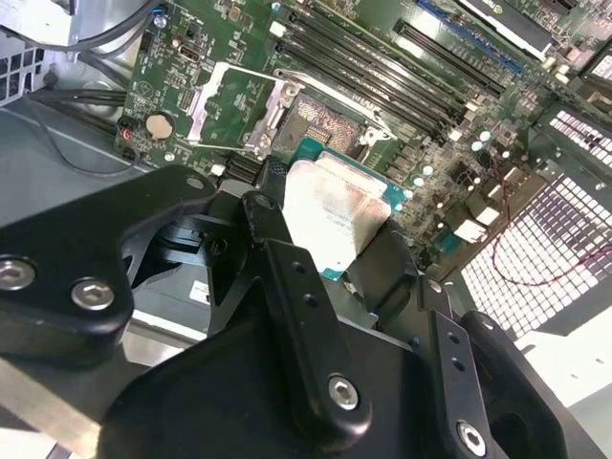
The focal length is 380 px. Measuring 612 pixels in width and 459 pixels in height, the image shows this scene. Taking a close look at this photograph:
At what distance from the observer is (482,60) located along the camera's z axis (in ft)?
0.873

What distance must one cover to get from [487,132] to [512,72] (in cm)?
4.4

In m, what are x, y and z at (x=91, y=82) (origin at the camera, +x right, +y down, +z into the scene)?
(-0.169, -0.115, 0.298)

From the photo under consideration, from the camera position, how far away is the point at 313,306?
7.8 cm

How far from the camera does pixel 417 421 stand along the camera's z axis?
73mm

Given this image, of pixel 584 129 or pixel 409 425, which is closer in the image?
pixel 409 425

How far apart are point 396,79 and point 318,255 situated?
178mm

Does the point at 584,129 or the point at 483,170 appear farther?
the point at 483,170

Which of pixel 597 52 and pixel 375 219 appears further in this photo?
pixel 597 52

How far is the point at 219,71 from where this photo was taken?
0.760ft

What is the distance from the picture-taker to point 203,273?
265mm

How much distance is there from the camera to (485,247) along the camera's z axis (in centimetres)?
31.7

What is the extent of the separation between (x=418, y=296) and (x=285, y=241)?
4.5cm

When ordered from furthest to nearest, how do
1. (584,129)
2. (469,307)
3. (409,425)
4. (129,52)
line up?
(469,307) → (129,52) → (584,129) → (409,425)

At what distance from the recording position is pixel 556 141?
271 mm

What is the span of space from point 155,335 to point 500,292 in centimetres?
24.2

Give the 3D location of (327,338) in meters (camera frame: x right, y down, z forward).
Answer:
(0.004, 0.021, 0.070)

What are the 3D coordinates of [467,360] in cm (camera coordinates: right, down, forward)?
(3.8, 3.1, 8.7)

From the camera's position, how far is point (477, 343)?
0.107m

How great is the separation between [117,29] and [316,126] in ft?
0.475

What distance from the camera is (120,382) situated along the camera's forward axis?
0.058 meters

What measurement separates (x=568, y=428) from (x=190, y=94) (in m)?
0.287

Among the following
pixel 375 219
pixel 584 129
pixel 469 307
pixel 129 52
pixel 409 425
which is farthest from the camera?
pixel 469 307
